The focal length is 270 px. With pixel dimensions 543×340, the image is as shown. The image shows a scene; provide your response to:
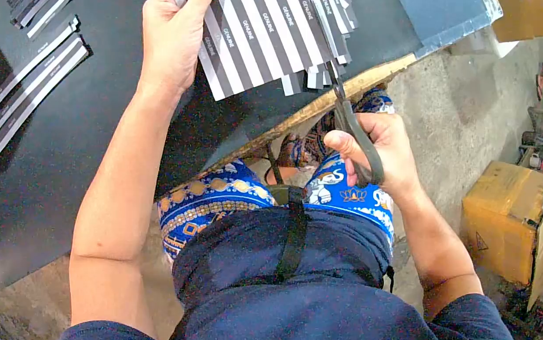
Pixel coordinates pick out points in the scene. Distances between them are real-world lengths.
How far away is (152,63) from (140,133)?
0.198ft

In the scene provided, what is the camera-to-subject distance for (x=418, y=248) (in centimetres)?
29.7

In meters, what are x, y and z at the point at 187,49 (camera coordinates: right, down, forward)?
(-0.067, -0.097, 0.195)

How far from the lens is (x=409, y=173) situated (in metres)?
0.248

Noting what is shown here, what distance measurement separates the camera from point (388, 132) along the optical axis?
0.813 ft

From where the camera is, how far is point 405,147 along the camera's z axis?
9.64 inches

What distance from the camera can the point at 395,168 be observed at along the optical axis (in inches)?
9.61

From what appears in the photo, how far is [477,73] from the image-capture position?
129.4 centimetres

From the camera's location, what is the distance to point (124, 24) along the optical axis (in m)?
0.242

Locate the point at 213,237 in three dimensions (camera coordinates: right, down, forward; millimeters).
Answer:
(-82, 97, 375)

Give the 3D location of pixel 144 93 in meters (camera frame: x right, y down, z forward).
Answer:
(-0.105, -0.063, 0.200)

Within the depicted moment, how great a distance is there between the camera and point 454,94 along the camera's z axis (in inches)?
50.15

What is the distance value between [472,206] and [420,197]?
62.27 inches

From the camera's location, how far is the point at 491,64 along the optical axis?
128.4 cm
